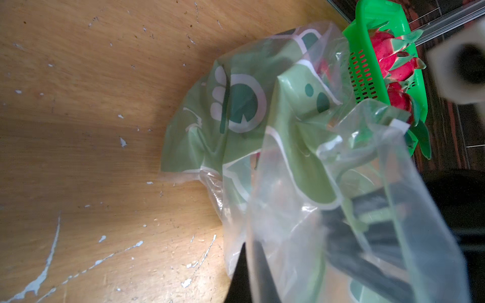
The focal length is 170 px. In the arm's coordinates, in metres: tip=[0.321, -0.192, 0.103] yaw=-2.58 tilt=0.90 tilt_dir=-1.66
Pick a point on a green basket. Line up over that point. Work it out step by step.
Green basket: at (374, 11)
Spot straight below the gripper: (192, 224)
Offset right in the image ≈ 0.281 m
Offset up in the image ≈ 0.332 m
Image right, in the arm's axes = (cos(yaw), sin(yaw)) = (cos(-2.58), sin(-2.58)) = (-0.846, -0.533)
Image up, in the arm's axes = (-sin(yaw), cos(yaw)) = (0.533, -0.846)
Move = offset right × image right + offset up × image up = 0.281 × (-0.846, -0.533) + 0.332 × (0.533, -0.846) = (-0.061, -0.431) m
Target = tip + move = (0.321, -0.192) + (-0.061, -0.431) = (0.260, -0.623) m
Distance to move = √((-0.061)² + (-0.431)²) = 0.435 m
Lined up before the move (within 0.02 m)? 0.435 ≥ 0.02, so no
